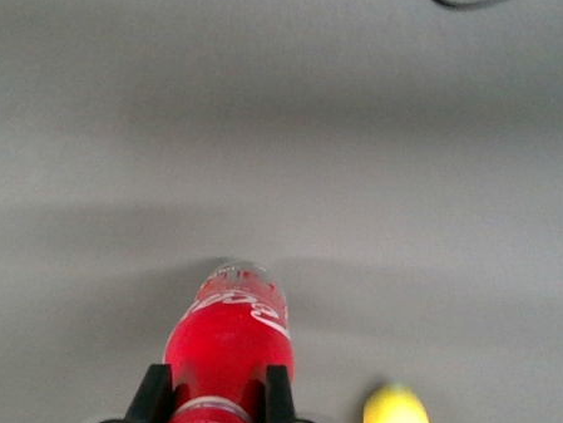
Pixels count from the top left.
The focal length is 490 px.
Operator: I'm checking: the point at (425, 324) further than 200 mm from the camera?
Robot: yes
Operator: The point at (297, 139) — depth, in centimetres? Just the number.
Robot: 33.7
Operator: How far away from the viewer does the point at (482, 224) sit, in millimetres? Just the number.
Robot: 351
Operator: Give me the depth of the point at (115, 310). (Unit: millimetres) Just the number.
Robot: 348
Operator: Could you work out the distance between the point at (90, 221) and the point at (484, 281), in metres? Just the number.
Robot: 0.286
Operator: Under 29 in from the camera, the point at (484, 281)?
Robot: yes
